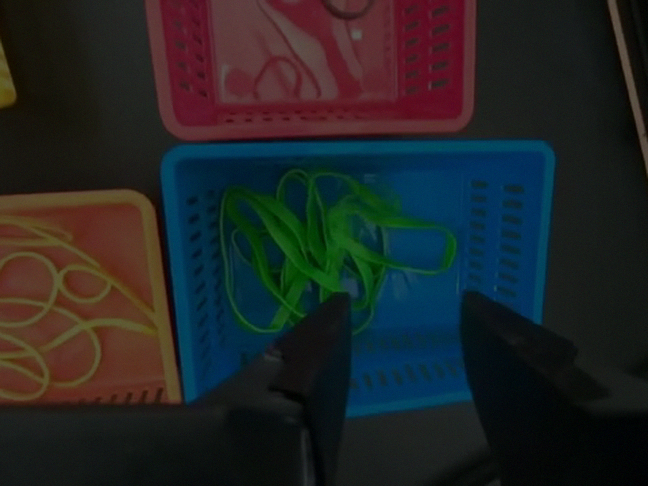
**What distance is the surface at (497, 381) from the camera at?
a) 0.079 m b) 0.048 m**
a

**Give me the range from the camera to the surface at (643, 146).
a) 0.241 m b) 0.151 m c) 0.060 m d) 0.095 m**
a

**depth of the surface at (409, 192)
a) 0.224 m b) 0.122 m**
a

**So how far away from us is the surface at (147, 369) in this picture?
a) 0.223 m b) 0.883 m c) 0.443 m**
a

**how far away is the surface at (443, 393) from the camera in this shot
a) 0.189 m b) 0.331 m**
a

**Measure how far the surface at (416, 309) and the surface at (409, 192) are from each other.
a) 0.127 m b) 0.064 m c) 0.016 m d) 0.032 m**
b

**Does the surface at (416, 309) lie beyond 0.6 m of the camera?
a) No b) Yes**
a

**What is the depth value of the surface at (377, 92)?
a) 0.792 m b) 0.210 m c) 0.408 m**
b

